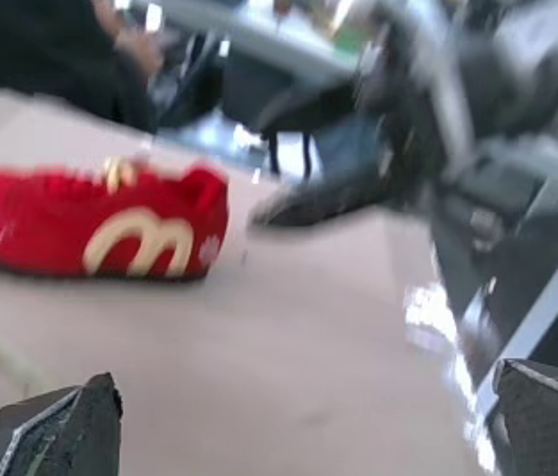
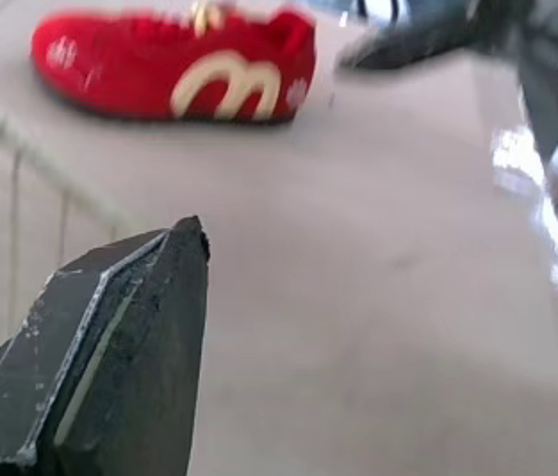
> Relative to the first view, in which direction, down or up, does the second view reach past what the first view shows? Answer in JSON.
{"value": "down"}
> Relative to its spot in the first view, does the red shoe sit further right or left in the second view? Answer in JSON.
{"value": "right"}
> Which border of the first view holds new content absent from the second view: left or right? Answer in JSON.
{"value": "right"}
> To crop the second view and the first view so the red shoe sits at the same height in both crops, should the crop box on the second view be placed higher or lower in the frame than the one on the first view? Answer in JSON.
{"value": "higher"}
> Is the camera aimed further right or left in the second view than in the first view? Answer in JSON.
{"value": "left"}
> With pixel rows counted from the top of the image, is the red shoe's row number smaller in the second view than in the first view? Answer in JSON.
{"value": "yes"}
